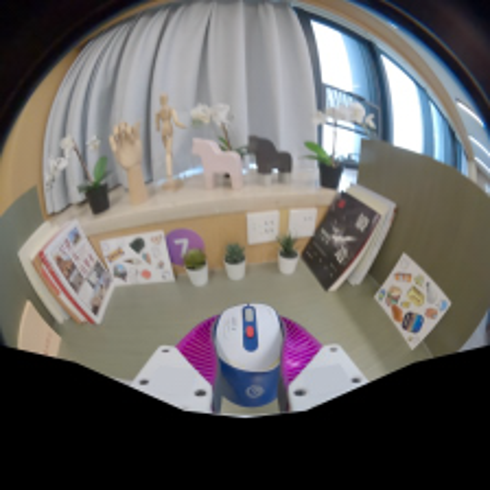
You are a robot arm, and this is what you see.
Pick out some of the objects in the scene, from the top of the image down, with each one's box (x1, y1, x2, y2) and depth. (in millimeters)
1. wooden mannequin: [155, 94, 186, 188], 449 mm
2. white orchid plant: [304, 101, 376, 166], 345 mm
3. white orchid plant: [190, 103, 247, 158], 479 mm
4. wooden hand model: [109, 122, 149, 206], 378 mm
5. black horse figurine: [247, 136, 293, 182], 507 mm
6. pink horse figurine: [192, 138, 243, 190], 485 mm
7. small potted plant: [304, 142, 343, 188], 510 mm
8. black book: [302, 192, 381, 291], 468 mm
9. white power outlet: [289, 208, 317, 238], 534 mm
10. white power outlet: [247, 210, 280, 245], 512 mm
11. purple round sign: [166, 230, 203, 265], 490 mm
12. sticker sheet: [101, 232, 175, 287], 472 mm
13. small potted plant: [278, 234, 300, 276], 507 mm
14. small potted plant: [225, 243, 245, 280], 496 mm
15. small potted plant: [184, 249, 208, 287], 478 mm

